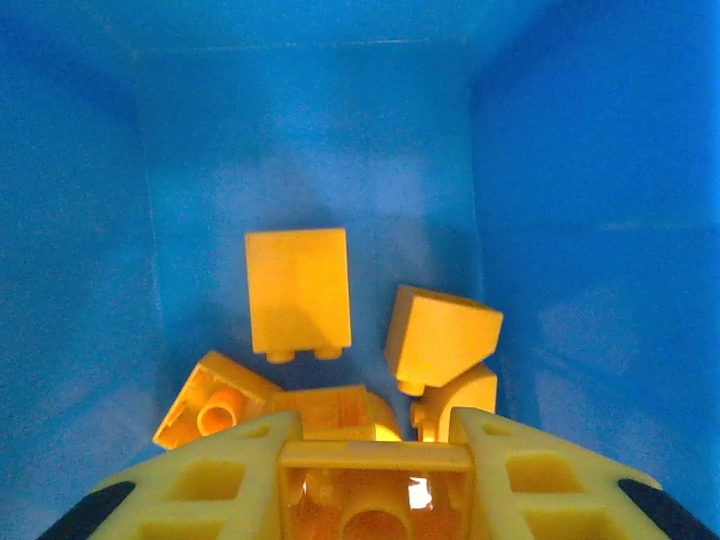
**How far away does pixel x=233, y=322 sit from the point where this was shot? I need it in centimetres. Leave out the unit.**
17.2

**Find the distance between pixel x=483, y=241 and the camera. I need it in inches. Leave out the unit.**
6.8

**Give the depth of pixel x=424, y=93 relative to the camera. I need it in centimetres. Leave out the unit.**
17.1

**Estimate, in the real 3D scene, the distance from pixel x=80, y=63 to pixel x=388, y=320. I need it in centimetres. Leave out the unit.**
13.3

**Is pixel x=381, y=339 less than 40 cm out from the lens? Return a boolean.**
True

